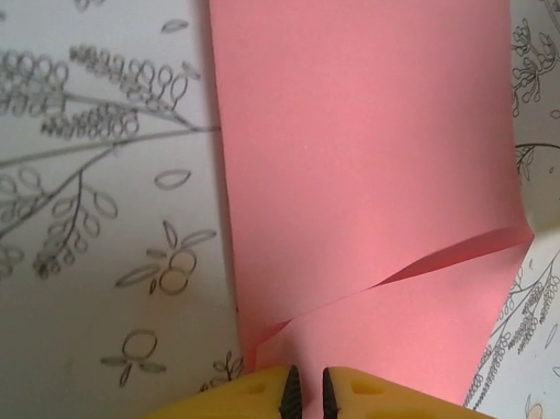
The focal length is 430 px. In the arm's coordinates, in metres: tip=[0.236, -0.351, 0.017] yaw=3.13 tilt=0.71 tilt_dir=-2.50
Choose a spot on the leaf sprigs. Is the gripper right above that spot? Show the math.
Leaf sprigs: pixel (57, 184)
Where the gripper would land: (302, 380)
Error right in the image ≈ -0.047 m
Error up in the image ≈ 0.043 m
Image right, in the arm's axes = (cos(yaw), sin(yaw)) = (cos(3.13), sin(3.13)) = (-1.000, 0.012)
Image up, in the arm's axes = (-sin(yaw), cos(yaw)) = (-0.012, -1.000)
Move = error right × image right + error up × image up = -0.047 × (-1.000, 0.012) + 0.043 × (-0.012, -1.000) = (0.046, -0.044) m
Goal = tip + move = (0.236, -0.351) + (0.046, -0.044) = (0.282, -0.395) m
Length of the move = √(0.046² + (-0.044)²) = 0.064 m
Lined up (within 0.02 m)? 0.064 ≥ 0.02, so no
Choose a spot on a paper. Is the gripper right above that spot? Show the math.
Paper: pixel (364, 129)
Where the gripper would land: (302, 380)
Error right in the image ≈ 0.017 m
Error up in the image ≈ 0.057 m
Image right, in the arm's axes = (cos(yaw), sin(yaw)) = (cos(3.13), sin(3.13)) = (-1.000, 0.012)
Image up, in the arm's axes = (-sin(yaw), cos(yaw)) = (-0.012, -1.000)
Move = error right × image right + error up × image up = 0.017 × (-1.000, 0.012) + 0.057 × (-0.012, -1.000) = (-0.018, -0.057) m
Goal = tip + move = (0.236, -0.351) + (-0.018, -0.057) = (0.218, -0.408) m
Length of the move = √((-0.018)² + (-0.057)²) = 0.060 m
Lined up (within 0.02 m)? 0.060 ≥ 0.02, so no
